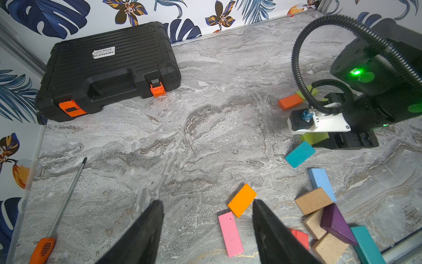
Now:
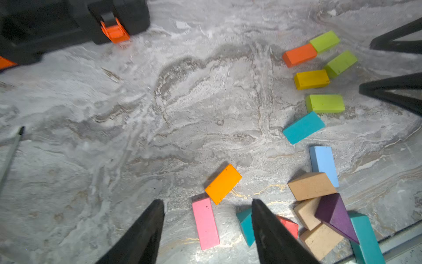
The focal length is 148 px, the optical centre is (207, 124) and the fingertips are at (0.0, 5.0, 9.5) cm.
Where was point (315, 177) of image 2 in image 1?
[314, 191]
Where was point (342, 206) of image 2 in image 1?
[339, 214]
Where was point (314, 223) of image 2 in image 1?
[321, 233]
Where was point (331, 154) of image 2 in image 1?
[326, 175]
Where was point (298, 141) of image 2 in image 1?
[298, 165]
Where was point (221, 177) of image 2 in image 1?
[240, 194]
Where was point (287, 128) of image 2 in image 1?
[287, 155]
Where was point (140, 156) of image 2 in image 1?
[174, 179]
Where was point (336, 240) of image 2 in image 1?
[342, 247]
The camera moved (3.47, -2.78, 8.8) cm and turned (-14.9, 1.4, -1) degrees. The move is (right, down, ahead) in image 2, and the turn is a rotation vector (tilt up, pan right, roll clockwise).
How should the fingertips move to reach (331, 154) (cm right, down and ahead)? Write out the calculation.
In image 1: (326, 175)
Lens distortion: small, but non-square pixels can throw off triangulation
Estimated depth ≈ 24.7 cm
Right of the camera ≈ 20.7 cm
Down from the camera ≈ 4.7 cm
From the fingertips = (right, down, depth) − fingertips = (20.7, 4.7, 24.7) − (0.0, 5.0, 9.5) = (20.7, -0.3, 15.2) cm
Between the fingers? no
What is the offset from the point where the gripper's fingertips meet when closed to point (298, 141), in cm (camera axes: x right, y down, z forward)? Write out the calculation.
In image 1: (298, 165)
Lens distortion: small, but non-square pixels can throw off triangulation
Estimated depth ≈ 25.9 cm
Right of the camera ≈ 15.9 cm
Down from the camera ≈ 2.8 cm
From the fingertips = (right, down, depth) − fingertips = (15.9, 2.8, 25.9) − (0.0, 5.0, 9.5) = (15.9, -2.2, 16.4) cm
Between the fingers? no
